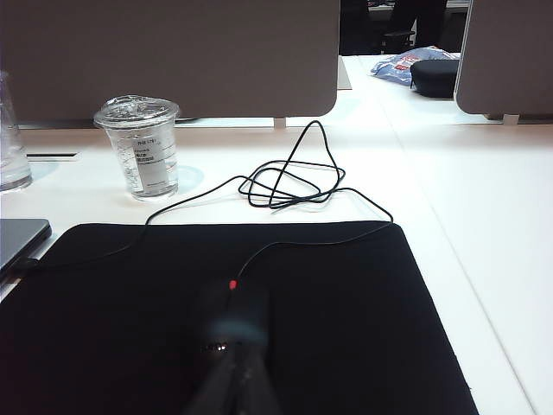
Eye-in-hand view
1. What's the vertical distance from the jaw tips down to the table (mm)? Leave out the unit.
155
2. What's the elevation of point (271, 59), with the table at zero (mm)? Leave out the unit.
121
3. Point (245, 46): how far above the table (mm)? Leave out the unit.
142
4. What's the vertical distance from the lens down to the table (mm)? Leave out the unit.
234
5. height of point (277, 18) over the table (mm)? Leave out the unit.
182
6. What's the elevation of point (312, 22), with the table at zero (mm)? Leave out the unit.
174
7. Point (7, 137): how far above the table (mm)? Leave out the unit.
72
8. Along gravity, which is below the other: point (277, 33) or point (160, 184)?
point (160, 184)
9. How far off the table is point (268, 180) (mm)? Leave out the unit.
0
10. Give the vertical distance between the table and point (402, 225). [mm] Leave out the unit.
0
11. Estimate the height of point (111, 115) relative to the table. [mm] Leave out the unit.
107
